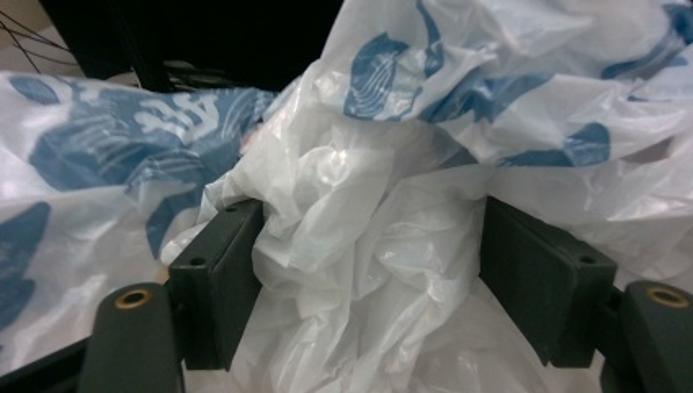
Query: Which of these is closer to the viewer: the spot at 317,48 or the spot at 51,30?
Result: the spot at 317,48
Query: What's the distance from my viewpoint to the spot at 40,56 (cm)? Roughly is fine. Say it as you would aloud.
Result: one hundred thirty-three centimetres
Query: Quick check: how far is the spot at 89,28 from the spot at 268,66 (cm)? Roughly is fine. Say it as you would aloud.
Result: sixty-four centimetres
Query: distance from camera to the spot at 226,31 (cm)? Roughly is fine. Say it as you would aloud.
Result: one hundred nineteen centimetres
